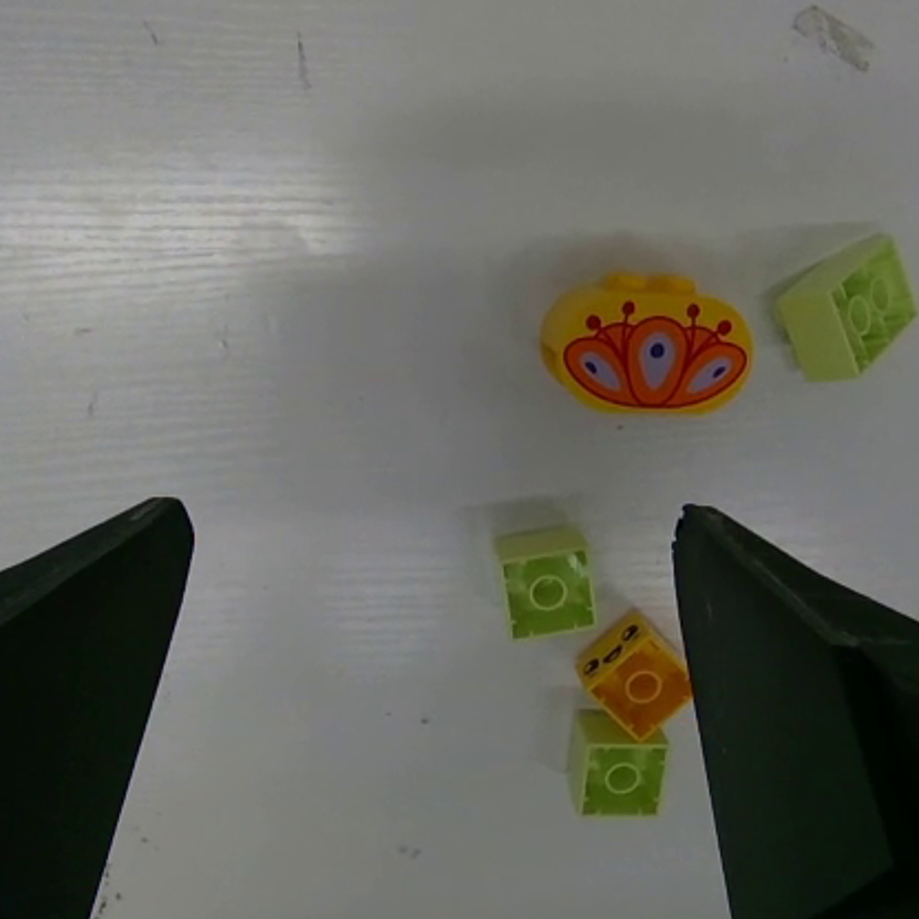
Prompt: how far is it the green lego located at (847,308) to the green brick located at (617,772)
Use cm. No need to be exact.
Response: My estimate is 18 cm.

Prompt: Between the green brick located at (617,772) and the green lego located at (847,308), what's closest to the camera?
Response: The green lego is in front.

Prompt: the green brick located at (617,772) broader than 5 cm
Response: no

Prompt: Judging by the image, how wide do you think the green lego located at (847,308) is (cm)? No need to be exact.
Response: My estimate is 4 cm.

